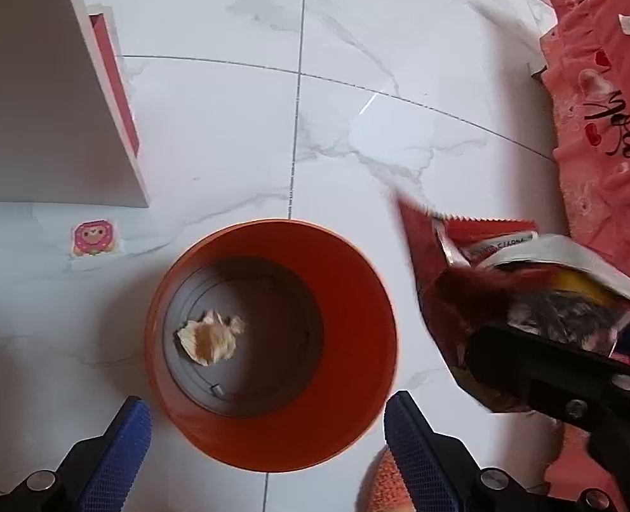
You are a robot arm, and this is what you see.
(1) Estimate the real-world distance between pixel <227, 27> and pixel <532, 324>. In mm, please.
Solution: 756 mm.
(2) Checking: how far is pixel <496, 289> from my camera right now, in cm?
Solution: 10.5 cm.
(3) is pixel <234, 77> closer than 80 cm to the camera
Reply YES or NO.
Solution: YES.
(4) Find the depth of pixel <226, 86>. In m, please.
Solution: 0.627 m.
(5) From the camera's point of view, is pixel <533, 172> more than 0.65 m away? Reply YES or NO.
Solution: YES.
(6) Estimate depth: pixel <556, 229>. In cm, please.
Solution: 80.2 cm.
